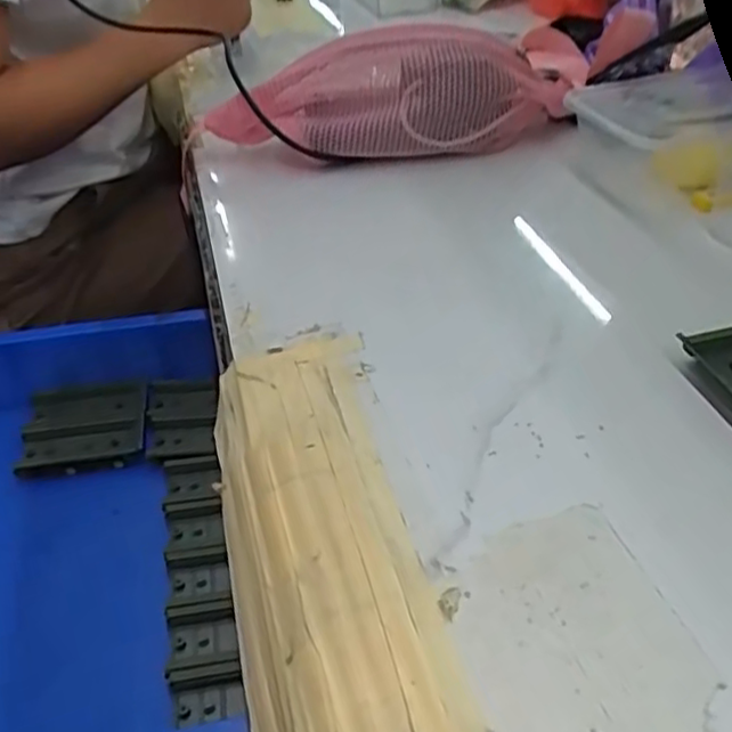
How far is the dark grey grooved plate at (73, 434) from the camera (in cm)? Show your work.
Opposite edges: (21, 433), (144, 423)
Physical size ≈ 10.2 cm
Size in the image = √((144 - 21)² + (433 - 423)²) = 123 px
Focal length ≈ 730 px
Depth = focal length · physical size / size in the image = 730 · 10.2 / 123 = 60.5 cm
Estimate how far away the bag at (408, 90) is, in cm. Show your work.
Opposite edges: (209, 113), (566, 113)
Physical size ≈ 29.1 cm
Size in the image = 566 - 209 = 357 px
Depth = focal length · physical size / size in the image = 730 · 29.1 / 357 = 59.5 cm
